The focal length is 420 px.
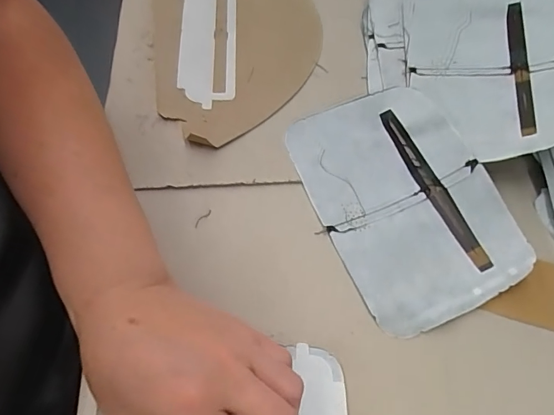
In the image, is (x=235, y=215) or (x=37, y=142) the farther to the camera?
(x=235, y=215)

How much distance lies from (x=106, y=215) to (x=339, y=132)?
0.196m

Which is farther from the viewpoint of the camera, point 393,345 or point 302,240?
point 302,240

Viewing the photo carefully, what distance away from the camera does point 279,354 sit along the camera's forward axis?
0.800 feet

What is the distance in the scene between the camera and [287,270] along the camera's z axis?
0.306m

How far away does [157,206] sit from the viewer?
32.4 centimetres

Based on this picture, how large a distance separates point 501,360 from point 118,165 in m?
0.289

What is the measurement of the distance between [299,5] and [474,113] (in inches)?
8.86

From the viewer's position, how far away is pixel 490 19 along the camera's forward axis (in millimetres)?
386

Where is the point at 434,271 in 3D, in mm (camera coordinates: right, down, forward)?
(116, 47, 299)

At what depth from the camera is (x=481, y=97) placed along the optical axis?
1.102ft

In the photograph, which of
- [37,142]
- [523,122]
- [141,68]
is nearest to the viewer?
[37,142]

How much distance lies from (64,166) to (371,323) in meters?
0.218

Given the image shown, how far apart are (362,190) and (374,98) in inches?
3.53

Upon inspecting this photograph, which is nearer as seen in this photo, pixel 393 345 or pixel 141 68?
pixel 393 345

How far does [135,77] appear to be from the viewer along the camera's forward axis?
0.388 metres

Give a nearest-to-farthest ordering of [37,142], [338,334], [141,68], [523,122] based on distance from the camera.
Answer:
[37,142], [338,334], [523,122], [141,68]

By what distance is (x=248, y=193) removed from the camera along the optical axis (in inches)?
13.28

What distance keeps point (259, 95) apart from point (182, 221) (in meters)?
0.140

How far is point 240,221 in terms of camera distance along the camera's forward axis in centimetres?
32.3

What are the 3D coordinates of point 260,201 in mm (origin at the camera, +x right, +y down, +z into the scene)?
(-12, -4, 334)

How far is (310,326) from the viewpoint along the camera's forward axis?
0.285 meters

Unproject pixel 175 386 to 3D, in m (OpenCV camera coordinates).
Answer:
(-0.048, 0.085, 0.207)
